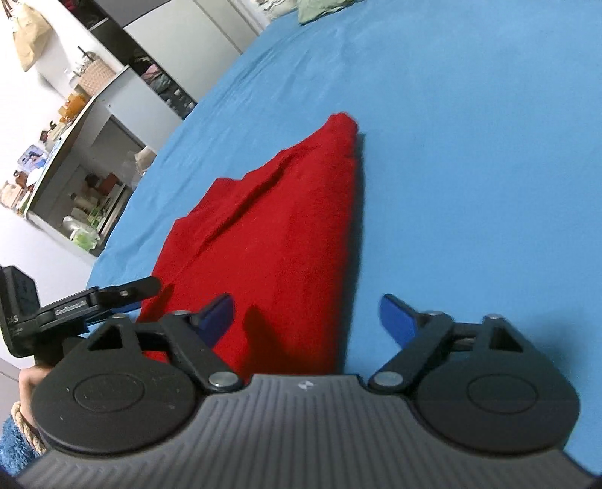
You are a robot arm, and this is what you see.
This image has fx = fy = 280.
So how far away from us is the spot at x=196, y=448 in this picture? A rough figure will do.
=> 4 centimeters
Which is the more distant of the spot at x=189, y=100 and the spot at x=201, y=425?
=> the spot at x=189, y=100
Could you estimate how far the spot at x=123, y=48 is from the camera? A rough figure will do.
=> 70 centimeters
how far away is the spot at x=117, y=75 from the spot at x=192, y=445
A rough figure will do.
=> 108 centimeters
Need the farther of the spot at x=117, y=75 and the spot at x=172, y=74 from the camera.
=> the spot at x=172, y=74
Now find how far the spot at x=123, y=48 is from the spot at x=189, y=100. A rough figure will do.
=> 38 centimeters
Please estimate how far the spot at x=196, y=448 lies from the spot at x=172, y=74. A rough figure will do.
=> 123 centimeters
Taking 9 centimeters as the threshold, is the spot at x=192, y=445 beyond it from the camera? (yes/no)
=> no
